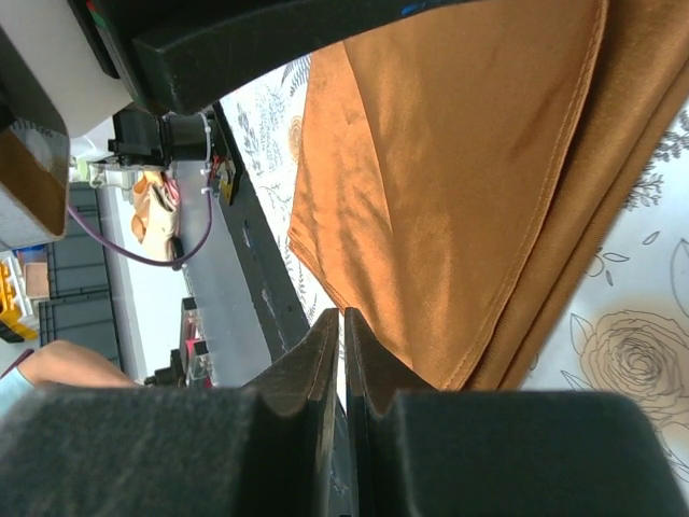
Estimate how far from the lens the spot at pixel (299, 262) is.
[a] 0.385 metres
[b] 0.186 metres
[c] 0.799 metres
a

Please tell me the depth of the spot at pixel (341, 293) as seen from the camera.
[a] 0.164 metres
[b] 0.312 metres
b

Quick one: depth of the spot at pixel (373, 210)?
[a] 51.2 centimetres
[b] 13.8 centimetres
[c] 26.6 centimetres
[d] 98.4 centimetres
c

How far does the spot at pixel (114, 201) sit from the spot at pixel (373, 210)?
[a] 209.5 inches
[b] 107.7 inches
b

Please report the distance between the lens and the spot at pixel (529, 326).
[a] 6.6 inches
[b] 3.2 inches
a

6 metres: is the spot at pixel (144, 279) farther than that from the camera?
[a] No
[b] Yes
a

